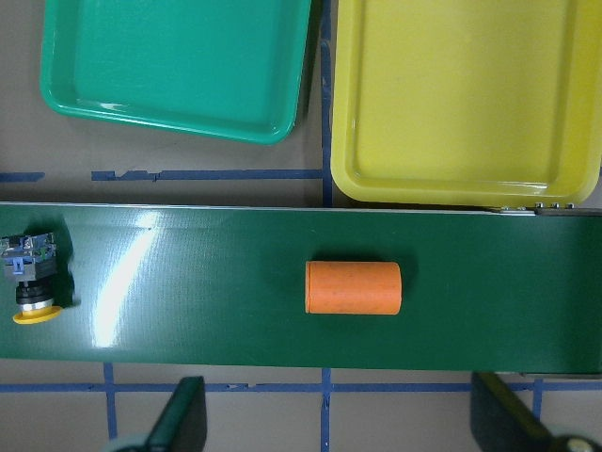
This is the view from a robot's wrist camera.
Operator: Give the 3D distance separating the surface at column 154, row 145 and the surface at column 378, row 284. Give it in m. Round it.
Robot: Approximately 0.27 m.
Operator: I'm trying to figure out if the surface at column 378, row 284 or the surface at column 154, row 145 is closer to the camera. Which?
Robot: The surface at column 378, row 284 sits closer.
Operator: how far between the surface at column 245, row 166 and the surface at column 155, row 157
Give it in m. Round it.
Robot: Close to 0.10 m.
Operator: Check whether the distance from the camera to the surface at column 155, row 157 exceeds 0.24 m.
Robot: Yes.
Operator: Report the depth value at the surface at column 72, row 207. Give it in m. Round it.
Robot: Estimated at 0.40 m.
Operator: Not the pixel distance, the real one: how far is the surface at column 72, row 207 from the surface at column 23, row 122 in m? Round it.
Robot: It comes to 0.14 m.
